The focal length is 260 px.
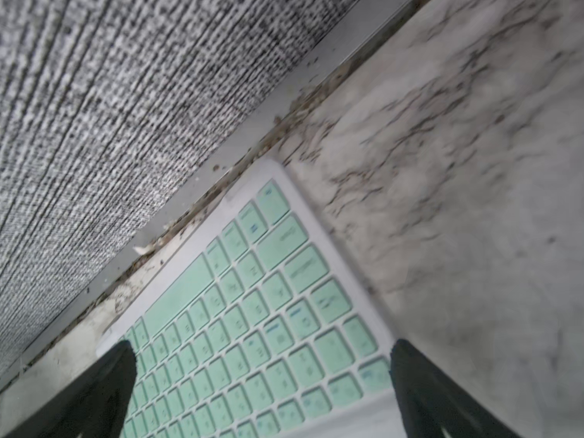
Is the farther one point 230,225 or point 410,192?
point 230,225

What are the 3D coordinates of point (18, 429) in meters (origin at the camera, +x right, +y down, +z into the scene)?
(-0.064, 0.046, 0.055)

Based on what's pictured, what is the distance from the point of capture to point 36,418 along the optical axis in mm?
58

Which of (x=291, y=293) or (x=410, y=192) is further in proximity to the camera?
(x=291, y=293)

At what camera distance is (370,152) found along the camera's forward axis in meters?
0.121

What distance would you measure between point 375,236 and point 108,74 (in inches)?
5.18

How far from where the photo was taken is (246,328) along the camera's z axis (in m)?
0.147

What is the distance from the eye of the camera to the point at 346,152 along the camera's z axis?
0.127m

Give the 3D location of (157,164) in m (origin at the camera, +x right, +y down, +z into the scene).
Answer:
(-0.084, -0.032, 0.153)

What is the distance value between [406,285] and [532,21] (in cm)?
9.8

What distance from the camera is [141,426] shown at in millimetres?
194

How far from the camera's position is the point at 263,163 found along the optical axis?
147 mm

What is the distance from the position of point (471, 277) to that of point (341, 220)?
51 mm

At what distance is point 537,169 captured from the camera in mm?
96

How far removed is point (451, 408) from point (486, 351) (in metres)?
0.040

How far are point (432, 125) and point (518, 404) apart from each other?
9.5 cm

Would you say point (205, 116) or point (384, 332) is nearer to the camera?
point (384, 332)

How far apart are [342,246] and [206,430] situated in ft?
0.454

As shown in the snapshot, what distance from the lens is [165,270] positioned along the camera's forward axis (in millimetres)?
189

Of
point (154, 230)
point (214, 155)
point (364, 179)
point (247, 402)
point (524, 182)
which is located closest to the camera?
point (524, 182)

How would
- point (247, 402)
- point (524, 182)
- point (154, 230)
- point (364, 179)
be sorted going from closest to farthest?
1. point (524, 182)
2. point (364, 179)
3. point (247, 402)
4. point (154, 230)

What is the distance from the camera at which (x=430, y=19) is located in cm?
11.2

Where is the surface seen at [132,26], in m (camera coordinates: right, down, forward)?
(-0.061, -0.069, 0.092)
